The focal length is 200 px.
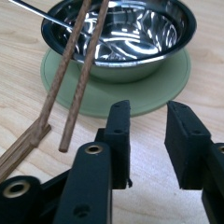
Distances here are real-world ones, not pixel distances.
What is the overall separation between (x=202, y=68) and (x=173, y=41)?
0.047m

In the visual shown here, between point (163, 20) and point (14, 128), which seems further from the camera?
point (163, 20)

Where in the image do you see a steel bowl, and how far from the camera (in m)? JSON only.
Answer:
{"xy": [121, 32], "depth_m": 0.230}

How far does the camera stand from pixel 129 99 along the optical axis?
186 mm

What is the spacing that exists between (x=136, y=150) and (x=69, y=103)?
0.076 meters

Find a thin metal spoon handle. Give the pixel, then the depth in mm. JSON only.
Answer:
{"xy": [36, 11], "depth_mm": 184}

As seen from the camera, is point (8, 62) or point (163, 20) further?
point (8, 62)

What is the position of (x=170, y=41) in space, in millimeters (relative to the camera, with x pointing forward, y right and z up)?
(196, 58, 70)

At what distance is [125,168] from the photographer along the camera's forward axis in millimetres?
74

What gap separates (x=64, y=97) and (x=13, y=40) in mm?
132

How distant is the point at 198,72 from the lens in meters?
0.206

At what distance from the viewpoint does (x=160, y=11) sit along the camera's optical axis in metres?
0.210

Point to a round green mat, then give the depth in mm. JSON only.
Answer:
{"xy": [154, 93], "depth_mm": 187}

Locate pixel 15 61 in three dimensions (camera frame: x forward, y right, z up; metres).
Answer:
(0.239, -0.108, 0.056)

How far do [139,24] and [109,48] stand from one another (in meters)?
0.043

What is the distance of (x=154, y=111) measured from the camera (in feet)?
0.589

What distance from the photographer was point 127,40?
225 millimetres

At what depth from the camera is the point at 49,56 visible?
235 millimetres

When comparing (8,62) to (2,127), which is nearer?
(2,127)

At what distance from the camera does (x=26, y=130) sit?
172mm
